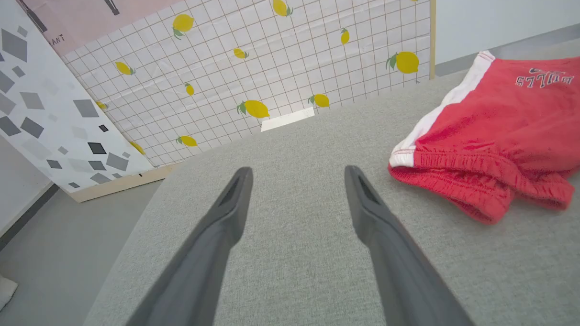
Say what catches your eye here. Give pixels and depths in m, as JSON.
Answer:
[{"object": "gathered waistband", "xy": [468, 175], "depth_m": 0.191}]

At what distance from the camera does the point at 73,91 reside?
33.87 inches

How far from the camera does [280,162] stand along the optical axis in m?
0.337

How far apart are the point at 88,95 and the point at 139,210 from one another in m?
0.516

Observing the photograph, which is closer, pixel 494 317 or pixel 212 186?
pixel 494 317

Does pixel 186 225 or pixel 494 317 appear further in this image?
pixel 186 225

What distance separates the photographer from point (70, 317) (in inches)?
29.18

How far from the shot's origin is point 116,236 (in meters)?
0.976

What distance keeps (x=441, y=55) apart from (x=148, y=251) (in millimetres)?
1263

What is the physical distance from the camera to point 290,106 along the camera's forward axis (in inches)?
36.88

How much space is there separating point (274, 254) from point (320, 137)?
7.42 inches

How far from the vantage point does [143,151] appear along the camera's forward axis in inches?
41.62

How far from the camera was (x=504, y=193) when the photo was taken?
6.71 inches

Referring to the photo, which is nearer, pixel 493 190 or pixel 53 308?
pixel 493 190

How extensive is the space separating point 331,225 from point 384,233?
0.160 meters

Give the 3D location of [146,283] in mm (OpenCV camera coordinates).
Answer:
(-161, 135, 260)

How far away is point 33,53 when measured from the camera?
77.0cm

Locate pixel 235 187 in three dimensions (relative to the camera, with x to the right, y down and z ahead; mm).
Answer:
(-22, 10, 94)
